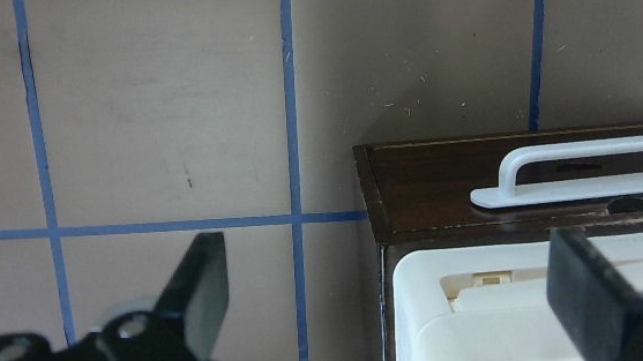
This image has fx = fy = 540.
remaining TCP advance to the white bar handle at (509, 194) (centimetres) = 19.9
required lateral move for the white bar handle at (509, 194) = right
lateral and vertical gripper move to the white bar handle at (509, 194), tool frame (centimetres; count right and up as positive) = (9.3, -6.3)
